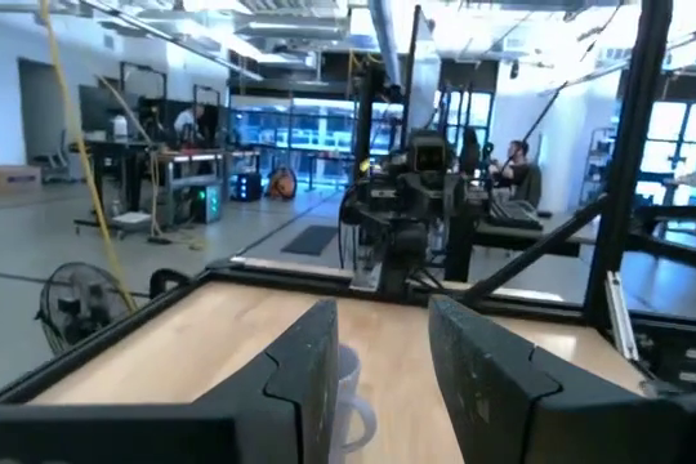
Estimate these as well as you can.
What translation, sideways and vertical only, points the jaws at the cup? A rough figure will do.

left 0 cm, down 19 cm

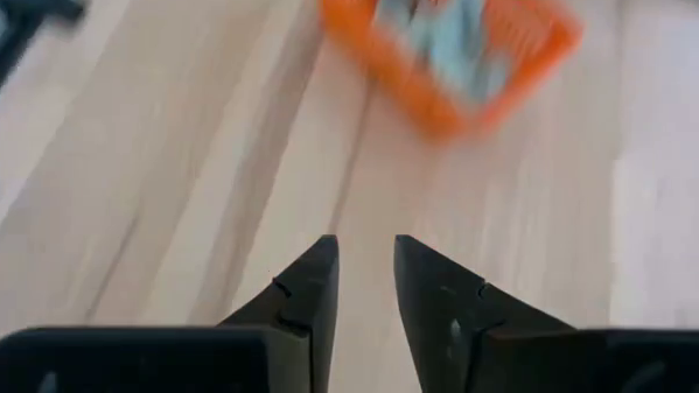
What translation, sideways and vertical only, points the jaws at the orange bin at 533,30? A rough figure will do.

right 13 cm, up 6 cm

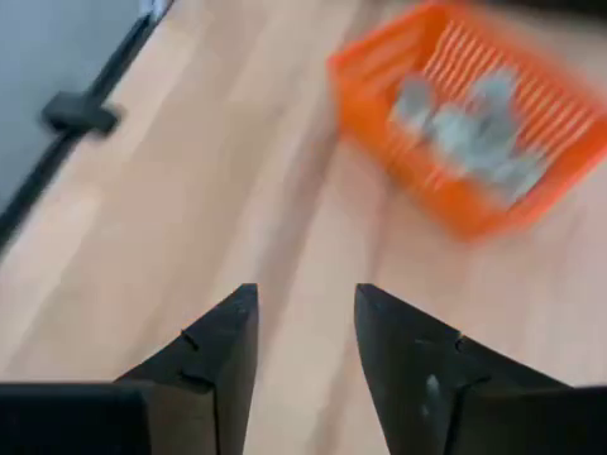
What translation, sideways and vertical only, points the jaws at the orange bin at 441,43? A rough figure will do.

right 12 cm, up 8 cm

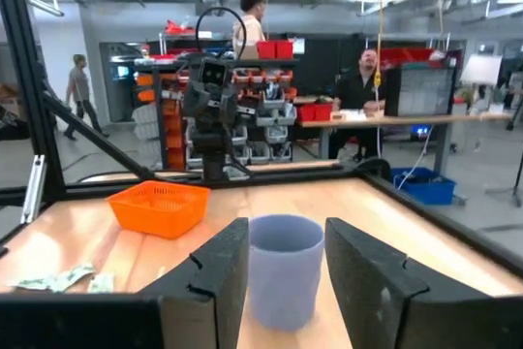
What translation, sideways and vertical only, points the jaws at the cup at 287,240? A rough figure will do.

right 3 cm, down 14 cm

